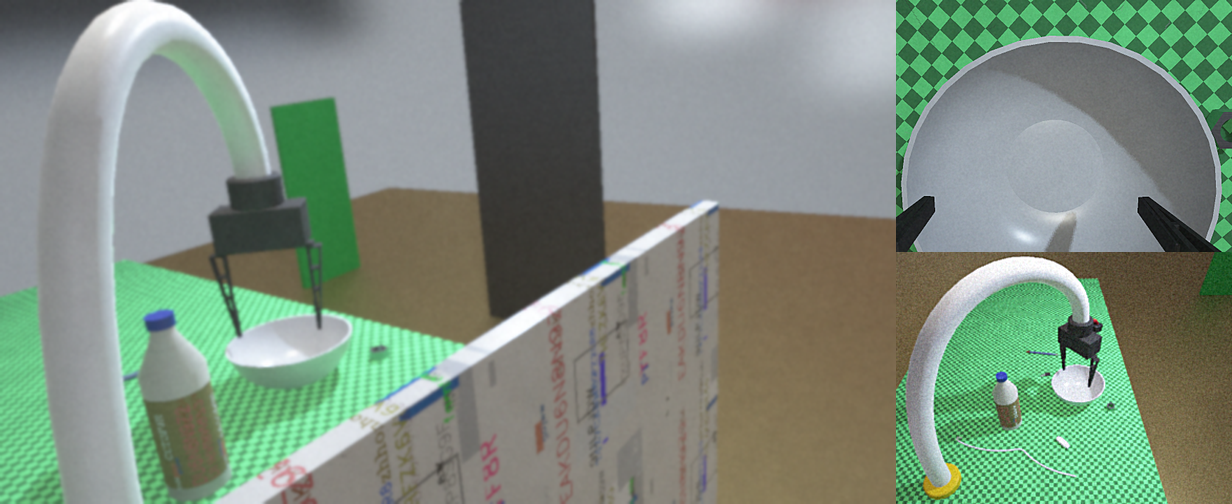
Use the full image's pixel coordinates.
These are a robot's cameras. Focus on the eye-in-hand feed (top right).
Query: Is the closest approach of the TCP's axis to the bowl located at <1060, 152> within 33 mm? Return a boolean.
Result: True
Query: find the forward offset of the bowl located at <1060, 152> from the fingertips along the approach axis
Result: 0.065 m more.
